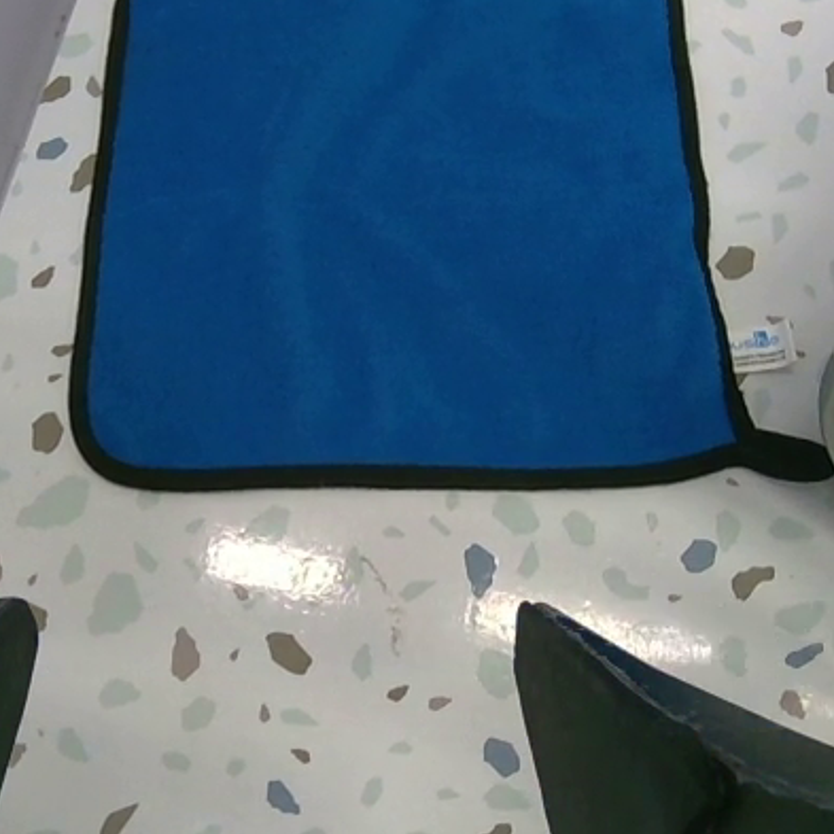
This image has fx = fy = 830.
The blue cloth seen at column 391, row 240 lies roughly 26.6 centimetres from the fingertips.
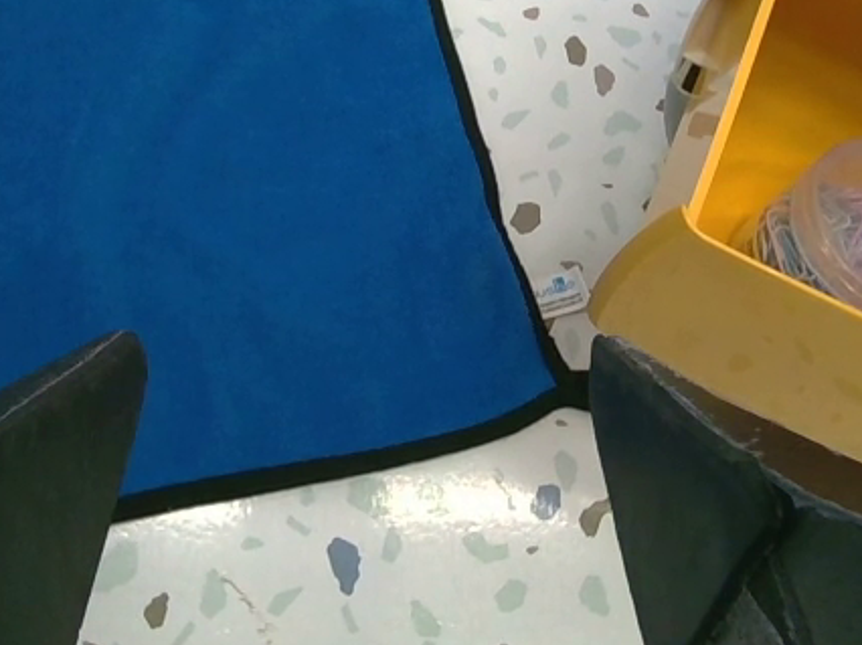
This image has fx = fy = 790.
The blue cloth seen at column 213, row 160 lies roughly 25.6 centimetres from the fingertips.
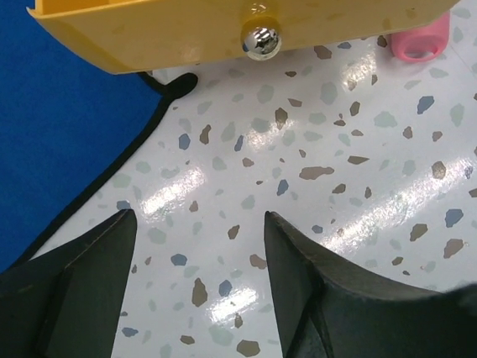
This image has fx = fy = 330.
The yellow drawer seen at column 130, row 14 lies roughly 10.3 centimetres from the fingertips.
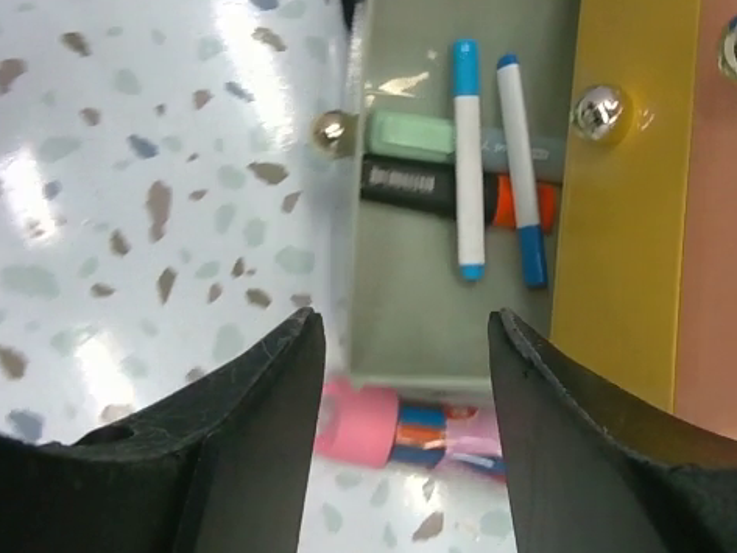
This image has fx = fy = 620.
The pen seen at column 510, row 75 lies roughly 20.8 centimetres from the fingertips.
